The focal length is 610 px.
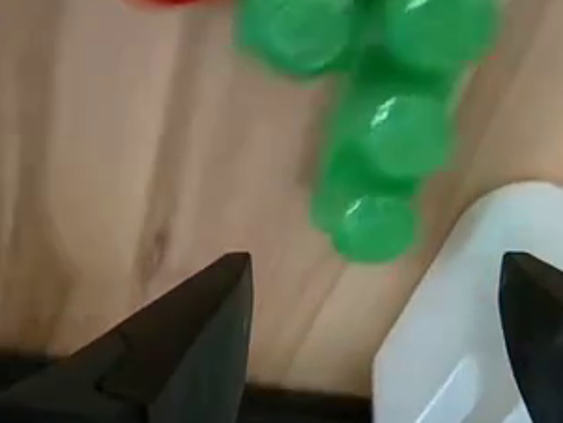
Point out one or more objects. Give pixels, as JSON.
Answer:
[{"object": "green bricks", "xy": [378, 14]}]

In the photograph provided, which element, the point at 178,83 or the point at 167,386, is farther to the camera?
the point at 178,83

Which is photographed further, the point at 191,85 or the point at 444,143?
the point at 191,85

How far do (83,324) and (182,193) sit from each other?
0.077m

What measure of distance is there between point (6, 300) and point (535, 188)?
0.198 m

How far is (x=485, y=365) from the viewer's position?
0.181m

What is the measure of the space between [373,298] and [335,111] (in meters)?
0.088

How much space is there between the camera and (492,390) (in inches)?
6.88

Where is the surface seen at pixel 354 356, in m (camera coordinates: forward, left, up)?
(0.266, -0.032, -0.063)

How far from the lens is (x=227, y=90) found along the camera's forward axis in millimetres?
185

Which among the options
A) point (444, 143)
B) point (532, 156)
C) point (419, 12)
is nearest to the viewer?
point (419, 12)

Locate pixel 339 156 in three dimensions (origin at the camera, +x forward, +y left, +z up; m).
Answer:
(0.173, -0.017, 0.016)

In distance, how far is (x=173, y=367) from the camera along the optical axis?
6.8 centimetres

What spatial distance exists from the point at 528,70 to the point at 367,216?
7.0 cm

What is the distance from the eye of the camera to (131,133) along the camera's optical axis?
194 millimetres

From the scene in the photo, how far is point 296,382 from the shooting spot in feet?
0.905

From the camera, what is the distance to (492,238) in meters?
0.196

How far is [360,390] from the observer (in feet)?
0.920
